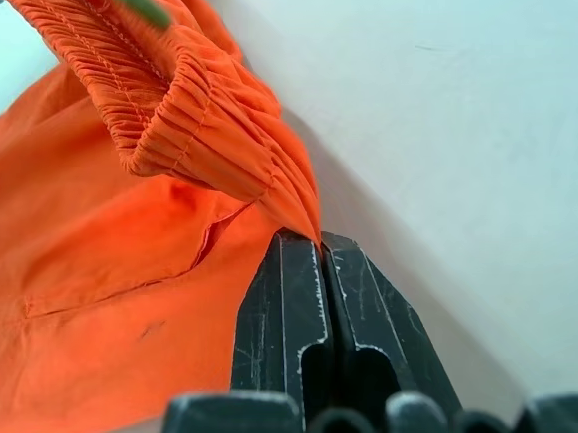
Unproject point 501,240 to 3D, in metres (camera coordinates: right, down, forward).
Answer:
(0.061, 0.007, 0.114)

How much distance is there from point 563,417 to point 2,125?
0.30 meters

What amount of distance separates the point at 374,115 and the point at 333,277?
0.11m

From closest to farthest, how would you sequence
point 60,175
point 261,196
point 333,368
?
point 333,368, point 261,196, point 60,175

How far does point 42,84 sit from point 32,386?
0.18m

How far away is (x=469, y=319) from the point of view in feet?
0.35

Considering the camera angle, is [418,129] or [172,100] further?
[418,129]

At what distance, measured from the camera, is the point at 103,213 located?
0.18 metres

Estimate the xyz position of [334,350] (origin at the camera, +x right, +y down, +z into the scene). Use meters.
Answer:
(0.007, 0.020, 0.060)

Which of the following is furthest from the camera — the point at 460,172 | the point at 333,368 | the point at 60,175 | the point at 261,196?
the point at 60,175

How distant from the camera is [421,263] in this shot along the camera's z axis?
0.391ft

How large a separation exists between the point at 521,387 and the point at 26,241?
0.21 metres

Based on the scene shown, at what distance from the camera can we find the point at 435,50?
0.553 feet

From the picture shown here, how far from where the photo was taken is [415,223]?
128 millimetres

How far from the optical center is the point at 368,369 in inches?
2.36

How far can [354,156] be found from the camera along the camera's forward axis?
0.504 feet

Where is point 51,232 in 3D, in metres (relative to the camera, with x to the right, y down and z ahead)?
(-0.115, 0.008, 0.187)

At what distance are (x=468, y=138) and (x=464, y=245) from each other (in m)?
0.04

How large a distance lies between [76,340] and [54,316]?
20mm

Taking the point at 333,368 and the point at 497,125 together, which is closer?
the point at 333,368

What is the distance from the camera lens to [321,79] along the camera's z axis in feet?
0.62

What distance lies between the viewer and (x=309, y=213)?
0.278ft

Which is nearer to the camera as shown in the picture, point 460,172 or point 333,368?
point 333,368
